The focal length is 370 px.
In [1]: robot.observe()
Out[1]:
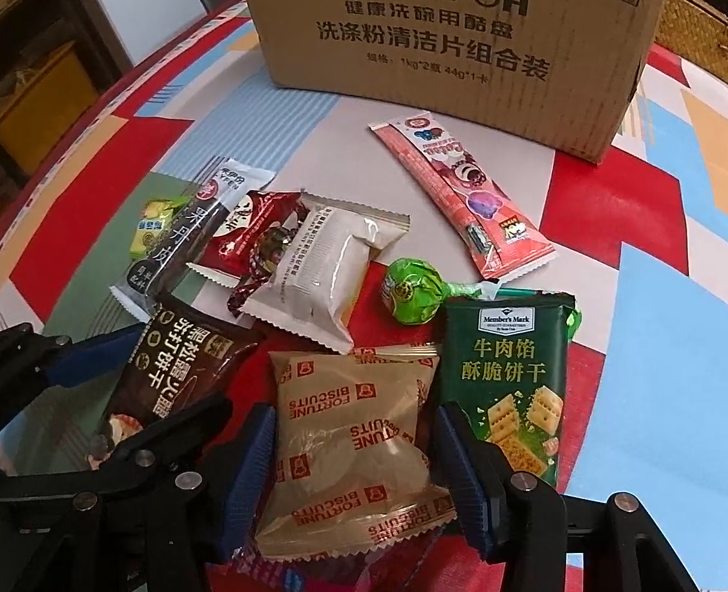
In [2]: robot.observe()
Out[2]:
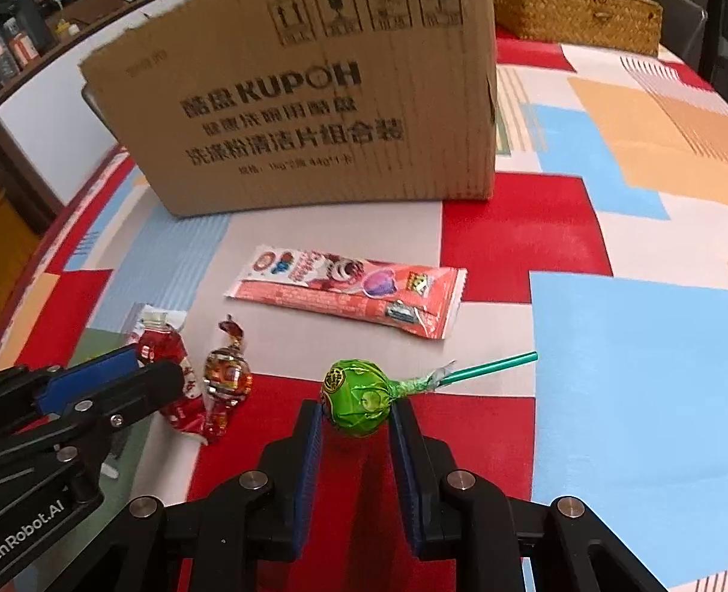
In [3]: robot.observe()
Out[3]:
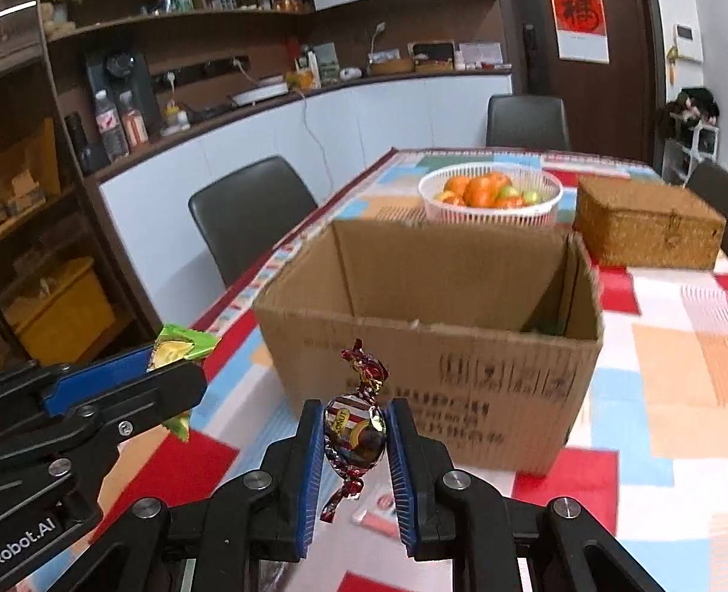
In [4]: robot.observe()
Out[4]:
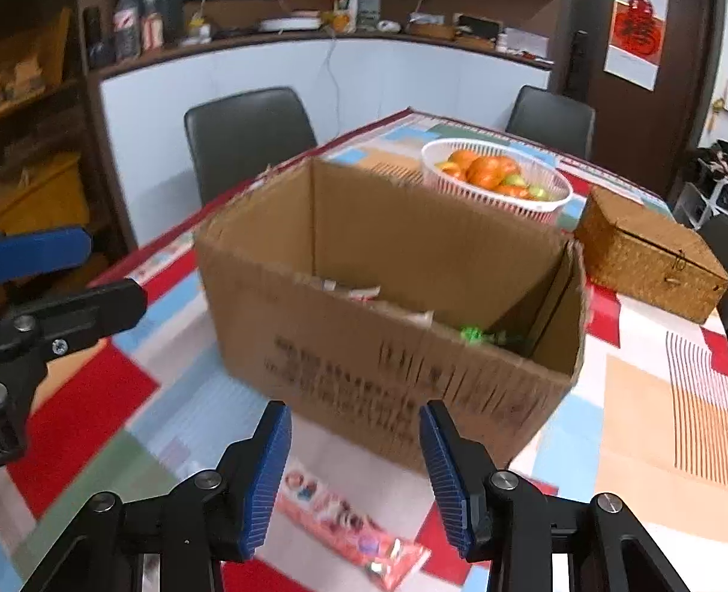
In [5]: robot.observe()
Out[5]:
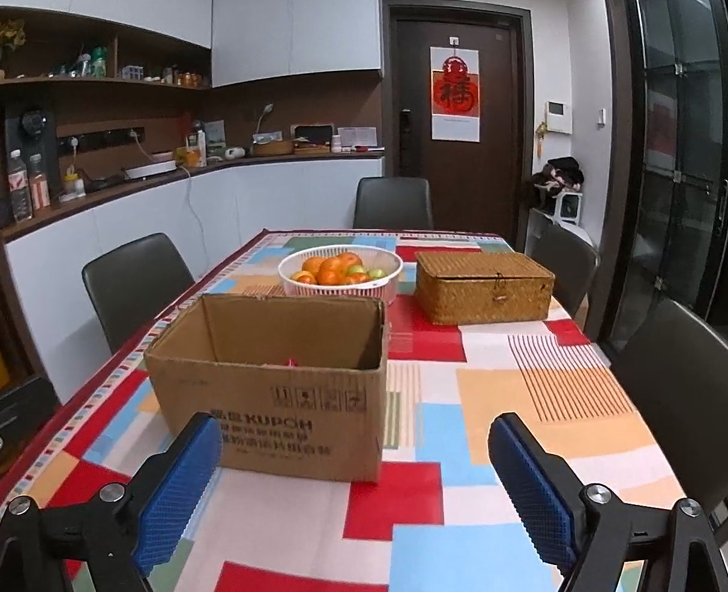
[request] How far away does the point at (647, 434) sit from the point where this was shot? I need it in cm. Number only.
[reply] 36.6
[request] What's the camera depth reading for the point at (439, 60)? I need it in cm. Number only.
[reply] 208.8
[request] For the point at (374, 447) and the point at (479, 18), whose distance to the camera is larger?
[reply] point at (479, 18)
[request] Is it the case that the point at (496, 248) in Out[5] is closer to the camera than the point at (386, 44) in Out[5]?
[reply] Yes.
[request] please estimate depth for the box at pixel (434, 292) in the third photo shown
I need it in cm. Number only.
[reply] 36.0
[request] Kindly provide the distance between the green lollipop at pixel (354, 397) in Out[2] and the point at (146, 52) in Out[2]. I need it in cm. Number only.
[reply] 19.8
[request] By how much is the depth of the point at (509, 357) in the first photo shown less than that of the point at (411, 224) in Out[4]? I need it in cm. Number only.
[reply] 18.2
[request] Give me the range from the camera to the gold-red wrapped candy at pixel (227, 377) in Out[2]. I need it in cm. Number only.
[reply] 16.1
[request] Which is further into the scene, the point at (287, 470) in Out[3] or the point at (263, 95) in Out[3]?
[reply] point at (263, 95) in Out[3]
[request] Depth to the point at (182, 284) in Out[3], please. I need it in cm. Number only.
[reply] 106.1
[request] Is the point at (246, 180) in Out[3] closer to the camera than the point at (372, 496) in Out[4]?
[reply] No.
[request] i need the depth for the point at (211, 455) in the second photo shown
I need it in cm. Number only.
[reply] 15.3
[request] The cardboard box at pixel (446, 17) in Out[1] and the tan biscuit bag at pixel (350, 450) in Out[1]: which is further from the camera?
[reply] cardboard box
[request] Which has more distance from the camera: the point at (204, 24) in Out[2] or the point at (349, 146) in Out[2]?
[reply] point at (349, 146) in Out[2]
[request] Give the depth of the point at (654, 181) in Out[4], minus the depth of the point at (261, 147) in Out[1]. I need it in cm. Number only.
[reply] 151.8
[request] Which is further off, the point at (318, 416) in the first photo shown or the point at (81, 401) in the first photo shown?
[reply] point at (81, 401) in the first photo shown
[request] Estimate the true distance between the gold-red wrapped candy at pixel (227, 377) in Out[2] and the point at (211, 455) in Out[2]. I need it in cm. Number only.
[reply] 3.9
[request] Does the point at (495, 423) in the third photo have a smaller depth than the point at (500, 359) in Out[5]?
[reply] Yes.
